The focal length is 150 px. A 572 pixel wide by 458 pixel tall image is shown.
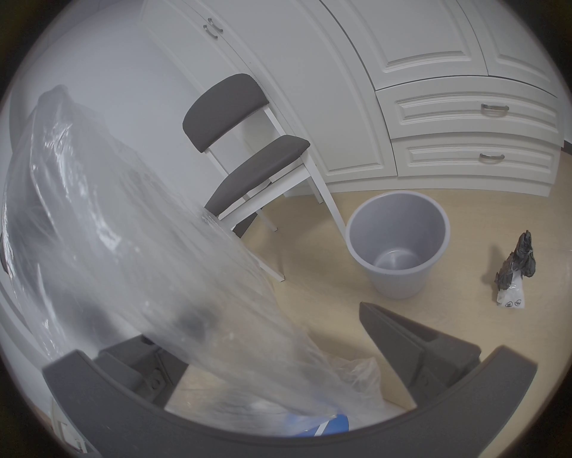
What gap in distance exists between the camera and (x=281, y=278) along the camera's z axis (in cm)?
66.2

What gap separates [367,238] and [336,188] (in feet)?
1.646

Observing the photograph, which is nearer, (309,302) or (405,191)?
(405,191)

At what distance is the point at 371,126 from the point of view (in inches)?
18.39

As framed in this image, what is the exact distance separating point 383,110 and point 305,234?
63.2 cm

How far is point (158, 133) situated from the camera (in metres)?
0.703

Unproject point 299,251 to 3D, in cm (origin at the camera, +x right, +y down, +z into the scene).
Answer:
(6.9, 10.6, 74.2)

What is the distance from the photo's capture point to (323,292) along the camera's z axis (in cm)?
53.7

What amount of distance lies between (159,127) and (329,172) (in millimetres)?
1095

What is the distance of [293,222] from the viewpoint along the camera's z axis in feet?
3.026

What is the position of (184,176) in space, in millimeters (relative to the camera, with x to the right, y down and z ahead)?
(-660, -347, 869)

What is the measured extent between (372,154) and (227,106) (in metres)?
0.645

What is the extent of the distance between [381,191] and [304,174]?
510 millimetres

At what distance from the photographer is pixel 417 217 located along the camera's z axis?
1.058 ft

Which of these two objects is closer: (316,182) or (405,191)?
(405,191)

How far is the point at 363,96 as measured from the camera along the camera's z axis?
0.390 m

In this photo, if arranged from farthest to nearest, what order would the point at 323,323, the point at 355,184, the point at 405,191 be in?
the point at 355,184 → the point at 323,323 → the point at 405,191

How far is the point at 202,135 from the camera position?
1.862ft

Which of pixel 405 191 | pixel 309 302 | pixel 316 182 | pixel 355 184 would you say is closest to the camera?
pixel 405 191

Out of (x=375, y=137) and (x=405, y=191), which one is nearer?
(x=405, y=191)

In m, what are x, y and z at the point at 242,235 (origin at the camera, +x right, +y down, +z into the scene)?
(-0.341, 0.046, 1.184)

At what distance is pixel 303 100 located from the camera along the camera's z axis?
509 mm

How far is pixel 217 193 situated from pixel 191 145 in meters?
0.717
